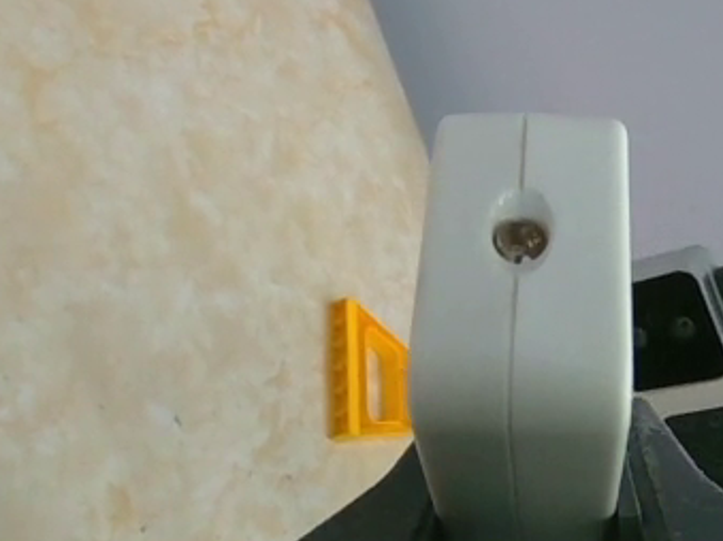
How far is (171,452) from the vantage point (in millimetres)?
488

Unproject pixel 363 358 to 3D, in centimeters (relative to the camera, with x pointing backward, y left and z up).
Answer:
(-62.1, -0.4, -5.9)

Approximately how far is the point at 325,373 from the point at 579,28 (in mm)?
393

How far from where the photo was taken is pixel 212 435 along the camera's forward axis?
1.688ft

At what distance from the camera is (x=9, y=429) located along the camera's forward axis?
42.5cm

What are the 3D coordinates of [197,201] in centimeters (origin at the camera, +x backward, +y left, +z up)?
(-56.7, 9.1, 4.0)

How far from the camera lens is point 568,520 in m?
0.095

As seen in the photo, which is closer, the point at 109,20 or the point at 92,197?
the point at 92,197

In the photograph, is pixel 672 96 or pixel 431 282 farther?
pixel 672 96

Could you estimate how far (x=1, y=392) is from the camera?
42.9 centimetres

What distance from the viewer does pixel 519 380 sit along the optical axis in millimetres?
79

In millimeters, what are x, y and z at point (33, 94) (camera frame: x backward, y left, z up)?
(-499, 158, 87)

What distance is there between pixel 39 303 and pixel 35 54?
0.441 feet

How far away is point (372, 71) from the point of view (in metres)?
0.789

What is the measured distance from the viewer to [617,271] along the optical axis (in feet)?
0.268

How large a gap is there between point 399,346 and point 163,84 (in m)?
0.229

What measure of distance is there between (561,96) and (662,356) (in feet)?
1.782

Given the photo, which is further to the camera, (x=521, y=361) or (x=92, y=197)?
(x=92, y=197)

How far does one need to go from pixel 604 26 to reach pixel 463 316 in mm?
753

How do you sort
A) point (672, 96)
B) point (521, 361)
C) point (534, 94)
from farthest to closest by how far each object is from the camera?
point (534, 94), point (672, 96), point (521, 361)

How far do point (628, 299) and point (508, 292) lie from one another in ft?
0.036

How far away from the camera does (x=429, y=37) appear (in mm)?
864

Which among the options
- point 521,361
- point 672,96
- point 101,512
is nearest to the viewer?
point 521,361
